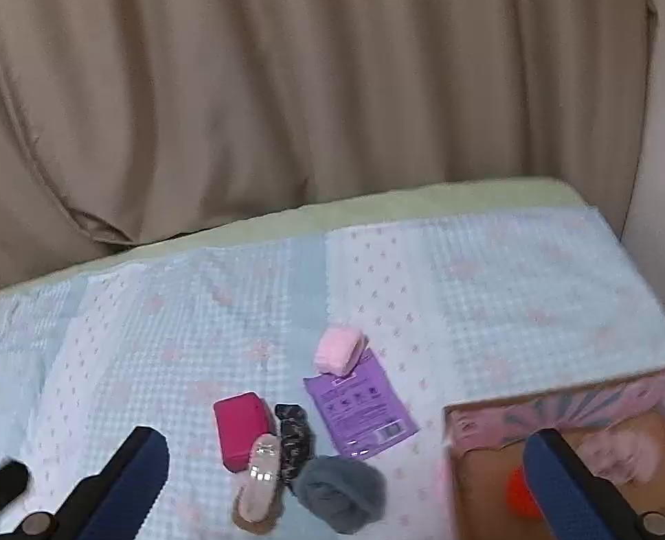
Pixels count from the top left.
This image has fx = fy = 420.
Q1. Can you tell if point (x=492, y=130) is closer to the camera than point (x=391, y=446)? Yes or no?
A1. No

Q2. Measure how far point (x=519, y=179) and point (x=391, y=446) are from each other. Reply in plain English.
A2. About 64.7 cm.

Q3. Camera-to-point (x=467, y=221) range? Reply in plain English.
A3. Estimated at 74.7 cm.

Q4. Depth comparison between point (x=519, y=179) and point (x=483, y=440): which is farther? Reply in plain English.
A4. Point (x=519, y=179) is the farther one.

